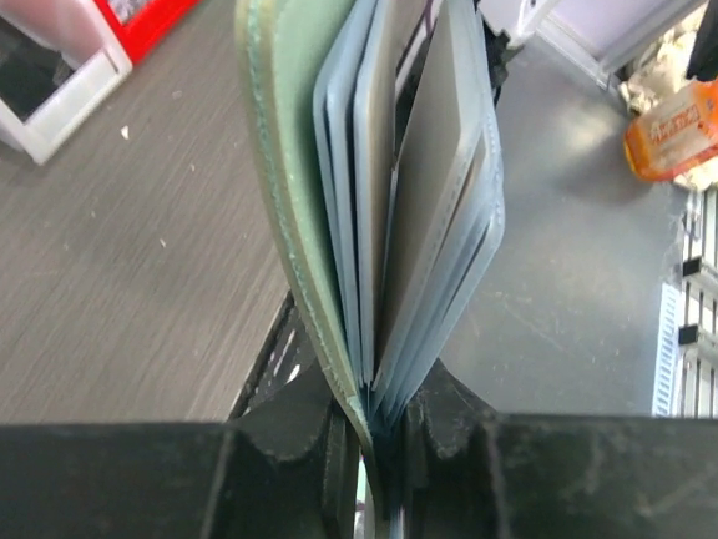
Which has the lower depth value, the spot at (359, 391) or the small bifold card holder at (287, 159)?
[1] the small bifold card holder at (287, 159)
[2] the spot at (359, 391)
1
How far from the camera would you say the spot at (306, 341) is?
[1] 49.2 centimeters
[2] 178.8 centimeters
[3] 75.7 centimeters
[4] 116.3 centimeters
1
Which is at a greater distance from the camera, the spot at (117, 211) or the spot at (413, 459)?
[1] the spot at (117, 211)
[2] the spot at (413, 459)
1
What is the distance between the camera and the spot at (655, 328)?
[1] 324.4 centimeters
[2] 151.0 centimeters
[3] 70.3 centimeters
3
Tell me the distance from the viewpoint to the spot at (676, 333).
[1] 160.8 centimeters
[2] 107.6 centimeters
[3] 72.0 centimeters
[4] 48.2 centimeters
3
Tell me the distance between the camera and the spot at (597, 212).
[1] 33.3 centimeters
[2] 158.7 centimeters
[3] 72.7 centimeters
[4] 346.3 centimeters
3
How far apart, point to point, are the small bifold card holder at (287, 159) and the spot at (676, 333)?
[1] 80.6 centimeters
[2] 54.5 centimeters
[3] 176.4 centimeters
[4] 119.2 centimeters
1
